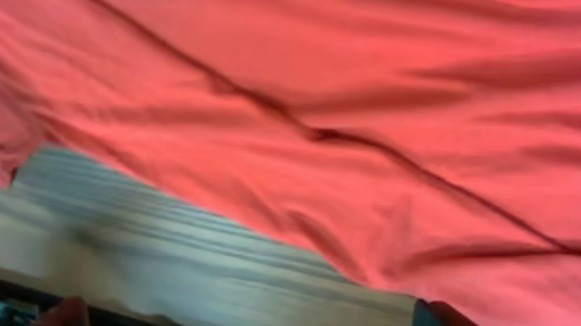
the red fabric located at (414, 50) left or right of hand - Right
end effector approach offset of the red fabric - 194 mm
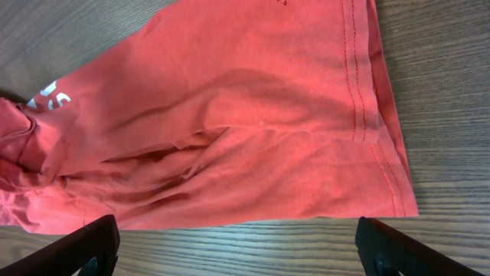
the red fabric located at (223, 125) left or right of hand - Left
end effector approach offset of the red fabric - 136 mm
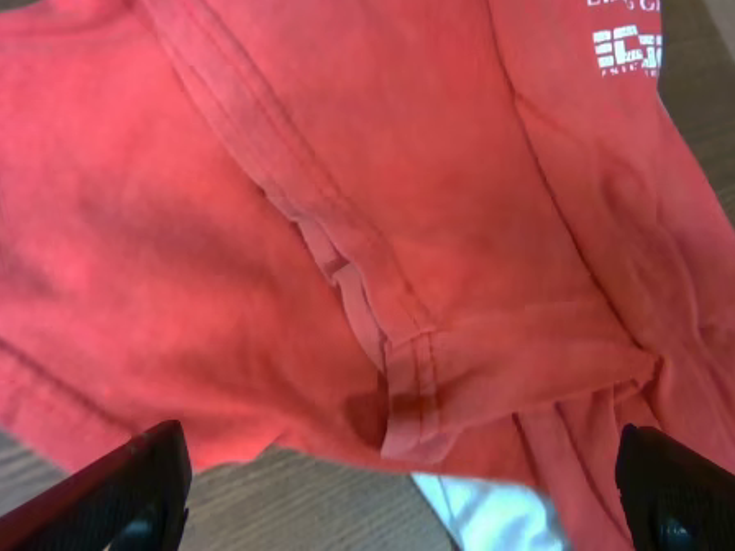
the red fabric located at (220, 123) left or right of hand - Left
end effector approach offset of the red fabric - 87 mm
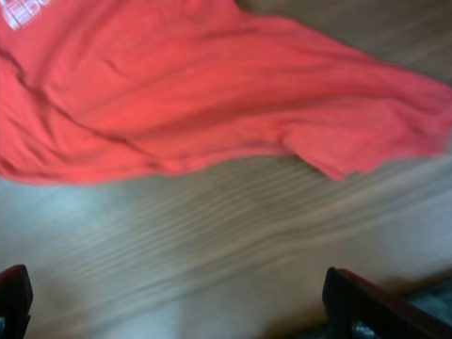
the red fabric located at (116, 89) left or right of hand - Left
end effector approach offset of the red fabric - 323 mm
